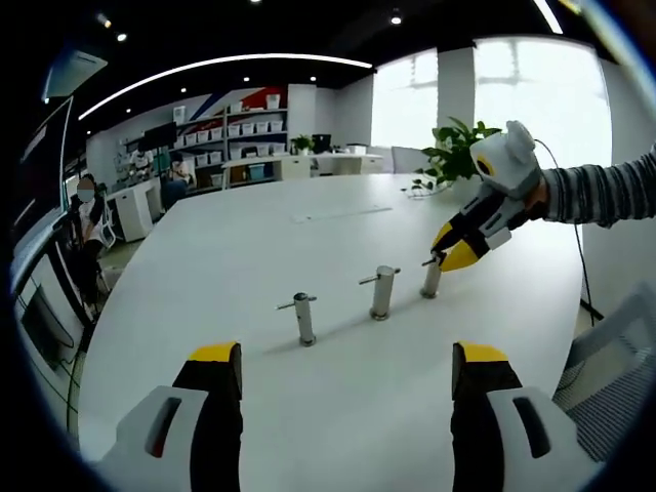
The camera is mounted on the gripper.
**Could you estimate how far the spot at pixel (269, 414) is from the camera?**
13.8 cm

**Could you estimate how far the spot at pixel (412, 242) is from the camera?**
43.6 cm

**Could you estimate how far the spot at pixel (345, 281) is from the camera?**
31.4 cm

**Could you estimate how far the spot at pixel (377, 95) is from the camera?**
357.5 cm

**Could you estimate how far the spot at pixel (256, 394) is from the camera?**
15.4 cm

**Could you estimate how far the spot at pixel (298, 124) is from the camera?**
455.8 cm

